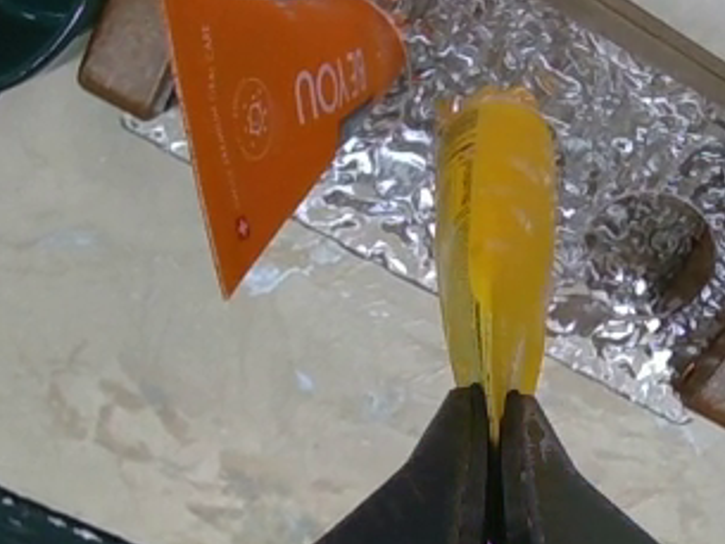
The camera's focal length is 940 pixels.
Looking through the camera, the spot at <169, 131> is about 24cm away.
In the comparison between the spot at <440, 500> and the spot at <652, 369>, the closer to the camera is the spot at <440, 500>.
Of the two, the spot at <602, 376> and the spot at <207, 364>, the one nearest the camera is the spot at <602, 376>.
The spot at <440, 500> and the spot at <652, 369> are 17cm apart.
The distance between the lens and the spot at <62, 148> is 35cm.
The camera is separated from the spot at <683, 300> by 24cm.
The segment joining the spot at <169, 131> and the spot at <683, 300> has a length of 14cm.
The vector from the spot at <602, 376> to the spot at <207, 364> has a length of 18cm.
